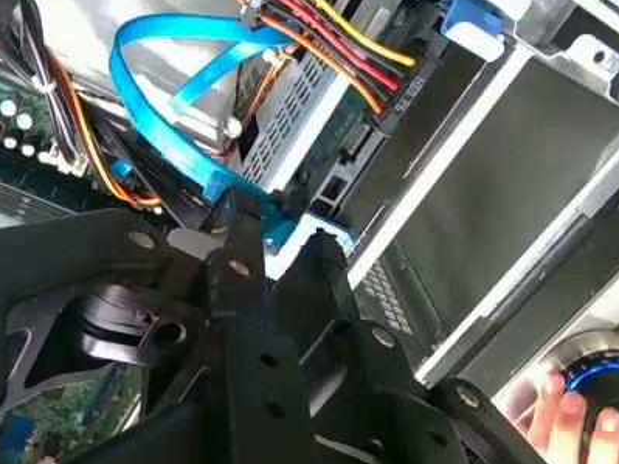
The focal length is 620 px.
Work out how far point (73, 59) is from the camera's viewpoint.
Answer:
It's roughly 0.310 meters from the lens.
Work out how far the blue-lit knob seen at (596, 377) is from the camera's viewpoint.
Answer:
It's roughly 0.443 meters from the lens.
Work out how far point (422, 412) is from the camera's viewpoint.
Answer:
It's roughly 0.097 meters from the lens.
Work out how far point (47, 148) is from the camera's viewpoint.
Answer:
It's roughly 0.304 meters from the lens.
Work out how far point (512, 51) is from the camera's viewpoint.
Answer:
It's roughly 0.183 meters from the lens.
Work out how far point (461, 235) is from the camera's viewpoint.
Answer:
It's roughly 0.278 meters from the lens.
